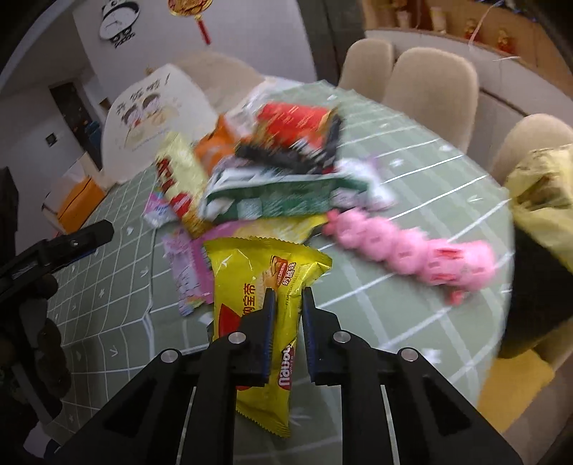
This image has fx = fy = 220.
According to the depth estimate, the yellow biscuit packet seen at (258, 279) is 12 centimeters from the camera.
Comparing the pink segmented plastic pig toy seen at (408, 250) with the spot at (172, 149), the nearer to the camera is the pink segmented plastic pig toy seen at (408, 250).
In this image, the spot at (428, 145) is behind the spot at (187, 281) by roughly 5 centimeters.
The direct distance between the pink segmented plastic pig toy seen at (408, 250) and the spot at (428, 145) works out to 21 centimeters.
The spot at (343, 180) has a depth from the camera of 17 centimeters.
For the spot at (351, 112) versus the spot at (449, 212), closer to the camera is the spot at (449, 212).
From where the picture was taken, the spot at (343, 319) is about 15 centimeters away.
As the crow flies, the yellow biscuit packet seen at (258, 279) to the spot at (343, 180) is 11 centimeters.
